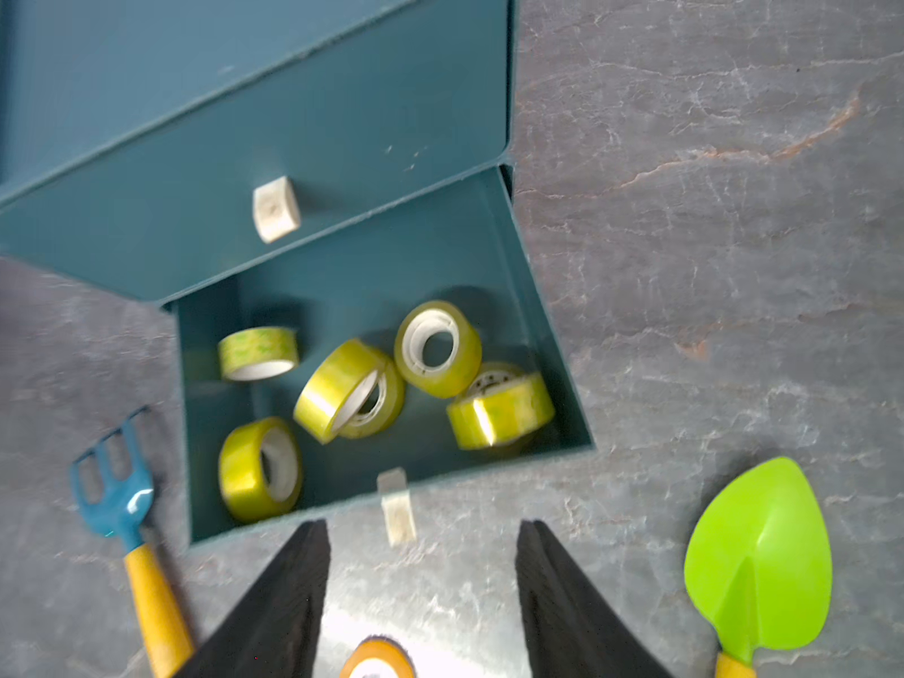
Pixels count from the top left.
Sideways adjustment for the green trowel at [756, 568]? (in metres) Close to 0.202 metres right.
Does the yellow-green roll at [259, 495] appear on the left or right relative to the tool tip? Pretty sure it's left.
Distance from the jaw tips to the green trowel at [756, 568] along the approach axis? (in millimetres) 83 millimetres from the fingertips.
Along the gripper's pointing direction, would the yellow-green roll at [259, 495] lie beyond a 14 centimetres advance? Nope.
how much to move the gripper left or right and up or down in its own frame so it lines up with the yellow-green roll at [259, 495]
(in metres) You'd move 0.081 metres left and 0.068 metres down.
